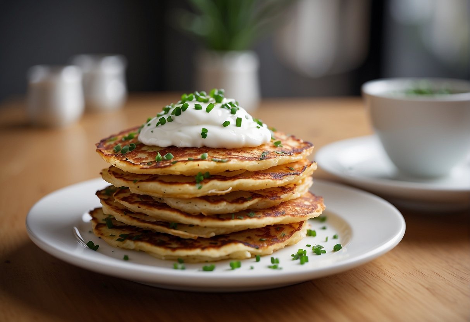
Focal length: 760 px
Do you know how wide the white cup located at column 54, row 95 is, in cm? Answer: 7.0
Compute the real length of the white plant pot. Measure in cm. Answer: 9.6
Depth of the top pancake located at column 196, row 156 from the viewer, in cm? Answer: 42.5
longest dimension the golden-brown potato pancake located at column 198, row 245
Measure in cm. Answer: 11.5
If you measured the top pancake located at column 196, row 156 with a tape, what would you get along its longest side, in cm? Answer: 12.0
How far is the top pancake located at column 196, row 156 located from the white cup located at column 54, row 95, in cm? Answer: 49.0
